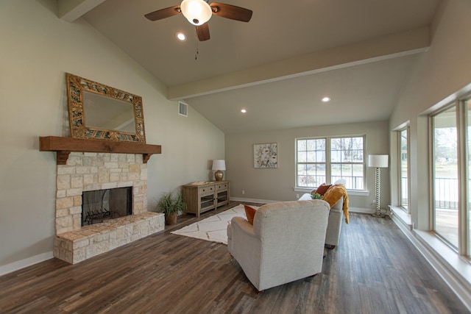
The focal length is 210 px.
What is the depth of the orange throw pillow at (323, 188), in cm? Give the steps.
Edges: (330, 184), (321, 196)
True span ≈ 28.4 cm
Span in pixels = √((330 - 321)² + (196 - 184)²) = 15 px
Depth = focal length × true span / span in pixels = 210 × 28.4 / 15 = 397.6 cm
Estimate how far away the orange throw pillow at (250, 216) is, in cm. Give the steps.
Edges: (250, 206), (251, 224)
True span ≈ 21.1 cm
Span in pixels = √((251 - 250)² + (224 - 206)²) = 18 px
Depth = focal length × true span / span in pixels = 210 × 21.1 / 18 = 246.2 cm
